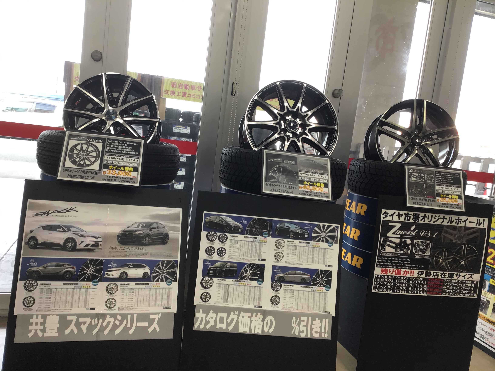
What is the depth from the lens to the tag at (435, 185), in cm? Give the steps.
Edges: (405, 188), (463, 188)
Physical span across the view ≈ 29.0 cm
Span in the image = 463 - 405 = 58 px
Focal length ≈ 440 px
Distance from the camera = focal length · physical span / span in the image = 440 · 29.0 / 58 = 220.0 cm
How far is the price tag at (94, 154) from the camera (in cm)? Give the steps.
Edges: (61, 154), (141, 161)
Physical span across the view ≈ 31.6 cm
Span in the image = √((141 - 61)² + (161 - 154)²) = 80 px
Distance from the camera = focal length · physical span / span in the image = 440 · 31.6 / 80 = 173.8 cm
